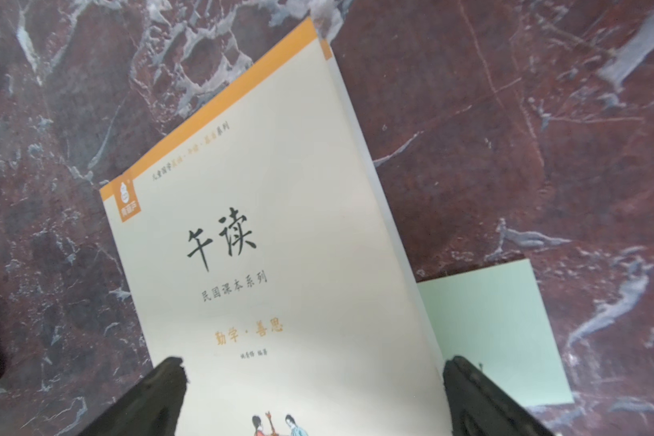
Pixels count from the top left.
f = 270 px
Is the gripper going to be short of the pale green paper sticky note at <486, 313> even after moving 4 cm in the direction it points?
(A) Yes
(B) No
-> (B)
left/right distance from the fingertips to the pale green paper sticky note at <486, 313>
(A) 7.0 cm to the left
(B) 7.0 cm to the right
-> (B)
